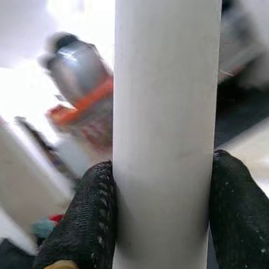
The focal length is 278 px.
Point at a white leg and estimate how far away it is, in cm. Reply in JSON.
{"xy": [168, 165], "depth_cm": 7.5}
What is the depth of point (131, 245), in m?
0.084
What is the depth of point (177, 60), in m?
0.069
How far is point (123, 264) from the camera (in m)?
0.087
